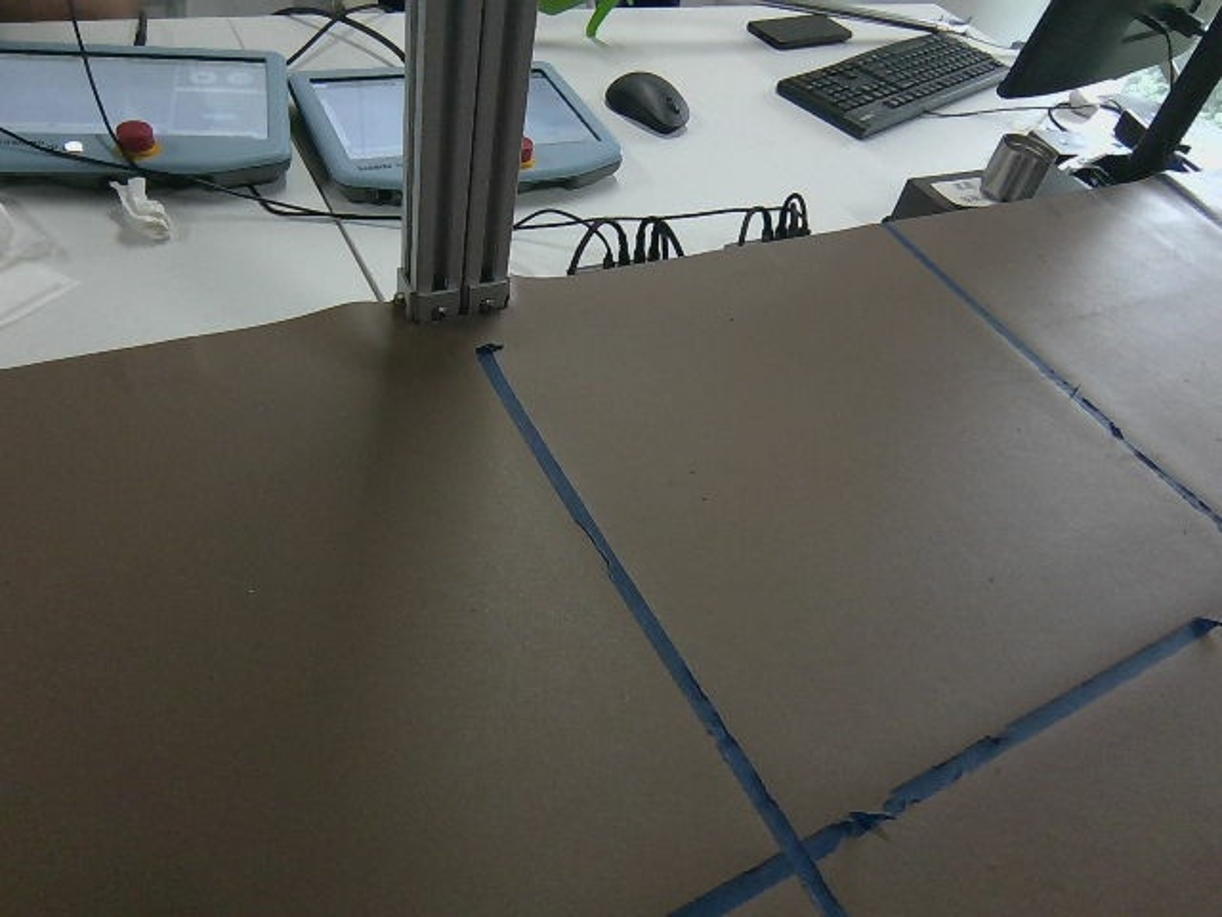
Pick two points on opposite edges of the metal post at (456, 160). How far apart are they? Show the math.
Physical size ≈ 6.5 cm
Edge pixels: (403, 158), (518, 163)
Apparent size = √((518 − 403)² + (163 − 158)²) = 115 px
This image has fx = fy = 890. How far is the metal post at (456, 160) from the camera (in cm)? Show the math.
Depth = focal length × physical size / apparent size = 890 × 6.5 / 115 = 50.3 cm
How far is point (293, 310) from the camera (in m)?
0.71
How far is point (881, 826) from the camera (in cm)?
39.5
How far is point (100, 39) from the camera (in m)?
0.91
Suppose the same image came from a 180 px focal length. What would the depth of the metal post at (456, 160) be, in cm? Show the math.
Depth = focal length × physical size / apparent size = 180 × 6.5 / 115 = 10.2 cm
